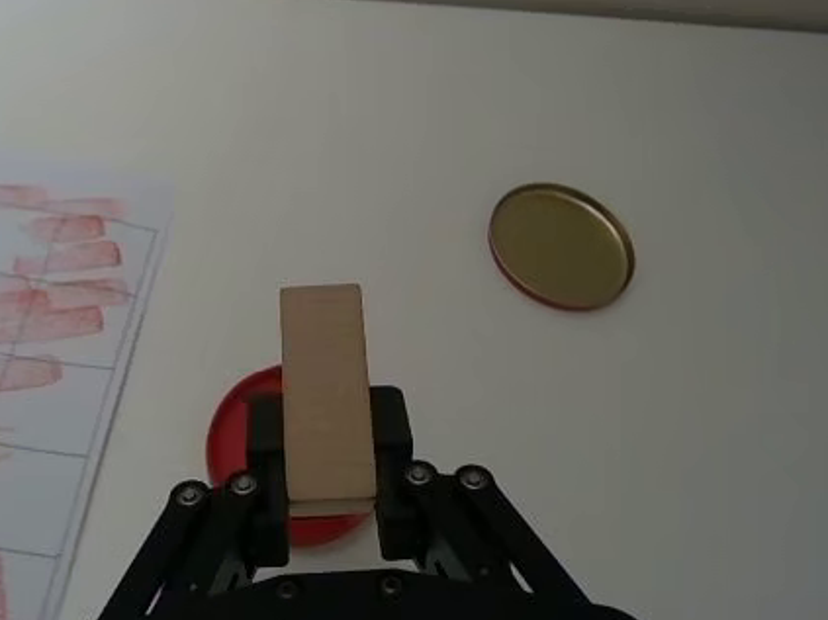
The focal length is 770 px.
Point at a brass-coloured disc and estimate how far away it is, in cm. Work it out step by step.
Position in the image: (564, 249)
Edge pixels: (491, 212), (630, 282)
Size in the image = √((630 - 491)² + (282 - 212)²) = 156 px
Physical size ≈ 6.8 cm
Distance from the camera = focal length × physical size / size in the image = 770 × 6.8 / 156 = 33.6 cm
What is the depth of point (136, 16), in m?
0.394
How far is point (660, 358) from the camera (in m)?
0.324
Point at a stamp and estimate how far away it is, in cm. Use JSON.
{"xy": [322, 390], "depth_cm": 16.3}
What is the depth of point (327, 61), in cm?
39.3
